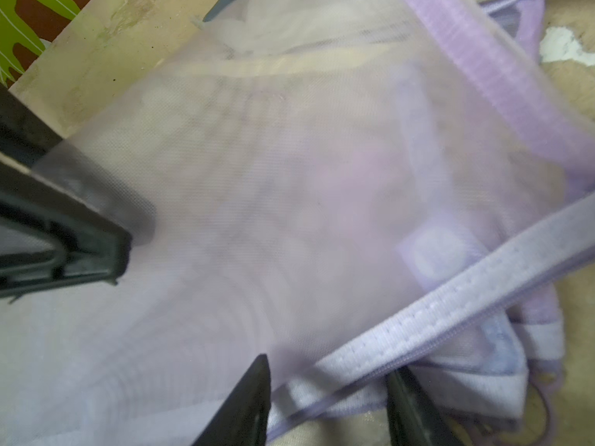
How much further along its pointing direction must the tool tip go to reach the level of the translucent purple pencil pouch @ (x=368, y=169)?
About 1.8 in, forward only.
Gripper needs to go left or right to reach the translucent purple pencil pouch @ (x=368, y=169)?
Looks like right.
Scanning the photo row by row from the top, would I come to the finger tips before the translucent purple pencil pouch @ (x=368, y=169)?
No.
